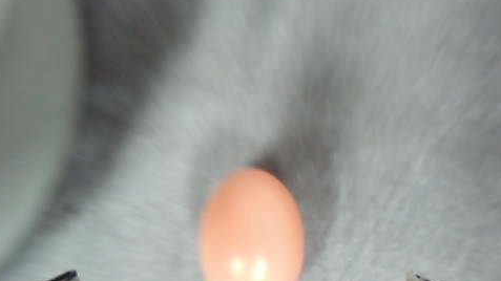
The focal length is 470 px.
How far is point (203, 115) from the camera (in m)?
0.224
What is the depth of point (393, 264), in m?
0.208
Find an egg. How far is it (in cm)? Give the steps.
Location: (250, 239)
Opposite edges: (199, 241), (304, 241)
Size in pixels = 304 - 199 = 105 px
Physical size ≈ 4.2 cm
Depth = focal length × physical size / size in pixels = 470 × 4.2 / 105 = 18.8 cm
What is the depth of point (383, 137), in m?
0.211
